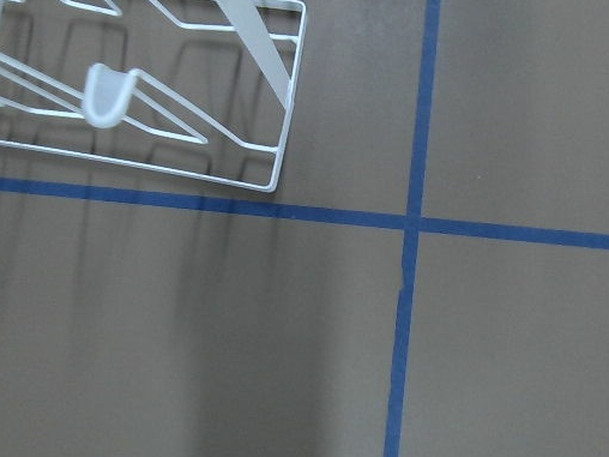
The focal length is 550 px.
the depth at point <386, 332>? 36.7 centimetres
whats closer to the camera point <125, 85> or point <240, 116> point <125, 85>
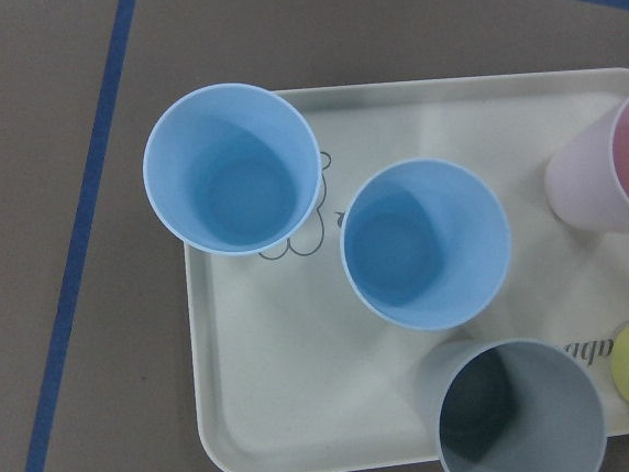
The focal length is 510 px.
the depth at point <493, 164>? 31.5 centimetres
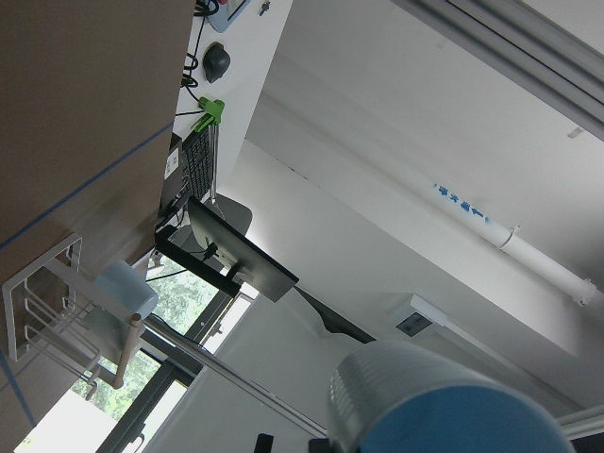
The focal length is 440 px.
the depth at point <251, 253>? 102.2 centimetres
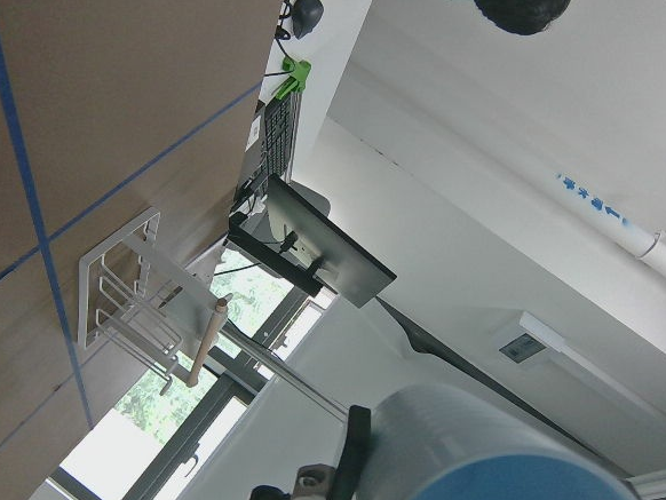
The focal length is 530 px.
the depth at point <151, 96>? 55.8 centimetres
